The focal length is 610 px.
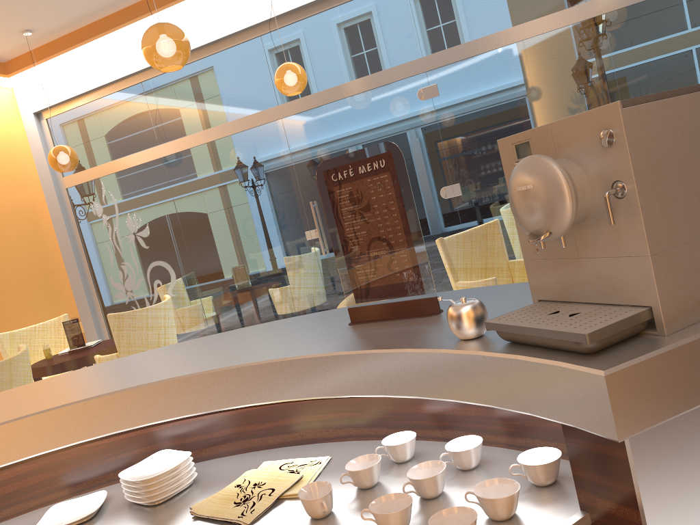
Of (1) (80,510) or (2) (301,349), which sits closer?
(2) (301,349)

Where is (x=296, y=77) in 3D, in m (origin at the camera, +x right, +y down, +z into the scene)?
(-0.47, -1.63, 5.33)

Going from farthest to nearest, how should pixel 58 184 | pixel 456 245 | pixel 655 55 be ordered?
pixel 58 184
pixel 655 55
pixel 456 245

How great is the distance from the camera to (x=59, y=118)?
25.0 ft

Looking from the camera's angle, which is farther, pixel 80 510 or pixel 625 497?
pixel 80 510

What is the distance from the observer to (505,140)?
3.48 ft

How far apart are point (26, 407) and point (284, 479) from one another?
27.2 inches

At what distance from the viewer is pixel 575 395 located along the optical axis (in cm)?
85

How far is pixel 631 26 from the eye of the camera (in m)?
5.29

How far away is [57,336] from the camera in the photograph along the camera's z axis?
6.60 m

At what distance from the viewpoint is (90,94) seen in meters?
7.37

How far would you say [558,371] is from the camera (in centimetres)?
87

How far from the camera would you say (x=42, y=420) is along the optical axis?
1.42 metres

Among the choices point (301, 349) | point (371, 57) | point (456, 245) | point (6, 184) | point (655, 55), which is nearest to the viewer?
point (301, 349)

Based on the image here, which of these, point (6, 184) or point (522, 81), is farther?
point (6, 184)

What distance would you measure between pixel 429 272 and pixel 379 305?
17 cm

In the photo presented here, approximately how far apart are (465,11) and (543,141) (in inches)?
208

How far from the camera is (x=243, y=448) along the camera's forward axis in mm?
1618

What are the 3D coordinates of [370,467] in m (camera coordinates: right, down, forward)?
(0.04, 0.41, 1.23)

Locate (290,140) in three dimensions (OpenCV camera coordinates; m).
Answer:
(-0.64, -1.32, 6.58)

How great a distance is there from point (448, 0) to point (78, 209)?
5.16 m

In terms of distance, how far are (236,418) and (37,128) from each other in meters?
7.36

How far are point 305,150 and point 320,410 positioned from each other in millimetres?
5256
